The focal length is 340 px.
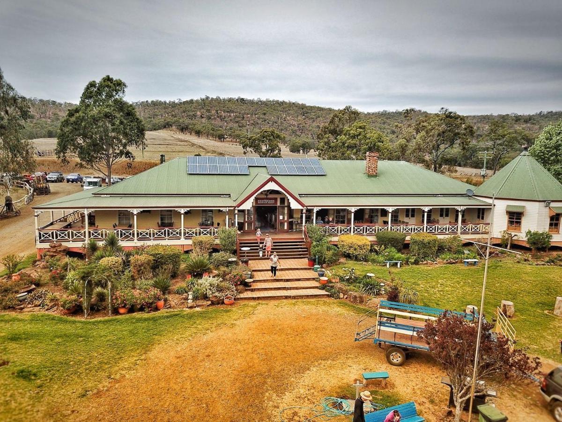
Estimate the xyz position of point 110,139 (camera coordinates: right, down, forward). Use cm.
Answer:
(-2041, -859, 4012)

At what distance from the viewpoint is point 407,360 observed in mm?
10922

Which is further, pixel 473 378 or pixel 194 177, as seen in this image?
pixel 194 177

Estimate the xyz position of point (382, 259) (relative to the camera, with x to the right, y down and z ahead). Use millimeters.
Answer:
(6307, 3001, 20781)

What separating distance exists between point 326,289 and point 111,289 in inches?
390

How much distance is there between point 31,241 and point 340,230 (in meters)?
22.7

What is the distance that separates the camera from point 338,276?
17906mm

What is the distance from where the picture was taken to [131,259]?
16781 mm

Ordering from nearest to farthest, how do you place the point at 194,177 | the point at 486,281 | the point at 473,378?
the point at 473,378, the point at 486,281, the point at 194,177

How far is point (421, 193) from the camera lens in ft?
89.4

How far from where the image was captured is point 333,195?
25.9 m

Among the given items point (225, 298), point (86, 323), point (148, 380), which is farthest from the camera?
point (225, 298)

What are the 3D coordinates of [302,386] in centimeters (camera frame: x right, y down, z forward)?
(61, 495, 947)

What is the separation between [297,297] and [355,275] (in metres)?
3.44

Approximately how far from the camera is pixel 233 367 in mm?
10273

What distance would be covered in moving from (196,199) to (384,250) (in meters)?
13.3

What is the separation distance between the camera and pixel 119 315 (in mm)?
13703

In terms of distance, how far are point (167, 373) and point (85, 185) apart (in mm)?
39239

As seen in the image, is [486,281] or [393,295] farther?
[486,281]

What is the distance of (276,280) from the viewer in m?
17.5

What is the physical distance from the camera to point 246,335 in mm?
12367

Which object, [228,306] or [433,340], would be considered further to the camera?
[228,306]

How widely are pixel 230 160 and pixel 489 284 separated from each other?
821 inches
